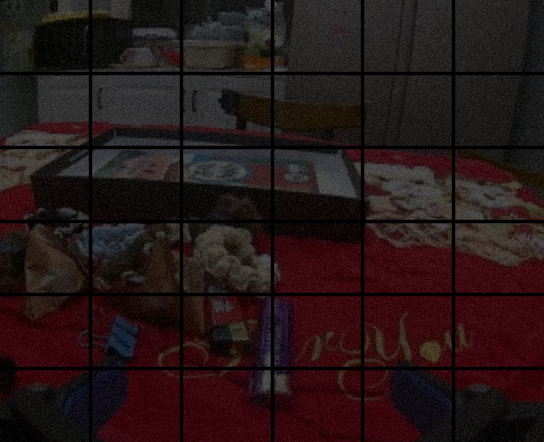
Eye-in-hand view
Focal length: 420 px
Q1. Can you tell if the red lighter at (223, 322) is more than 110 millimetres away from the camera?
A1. yes

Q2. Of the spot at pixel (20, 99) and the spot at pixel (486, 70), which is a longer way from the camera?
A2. the spot at pixel (20, 99)

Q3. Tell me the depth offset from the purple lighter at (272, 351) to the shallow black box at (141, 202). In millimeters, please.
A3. around 149 millimetres

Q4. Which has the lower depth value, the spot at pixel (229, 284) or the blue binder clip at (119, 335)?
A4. the blue binder clip at (119, 335)

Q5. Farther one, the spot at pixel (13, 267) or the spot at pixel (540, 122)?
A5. the spot at pixel (540, 122)

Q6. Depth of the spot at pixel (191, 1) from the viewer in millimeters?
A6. around 2195 millimetres

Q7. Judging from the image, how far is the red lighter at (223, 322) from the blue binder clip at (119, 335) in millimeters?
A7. around 60 millimetres

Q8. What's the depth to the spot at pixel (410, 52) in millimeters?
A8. around 1403 millimetres

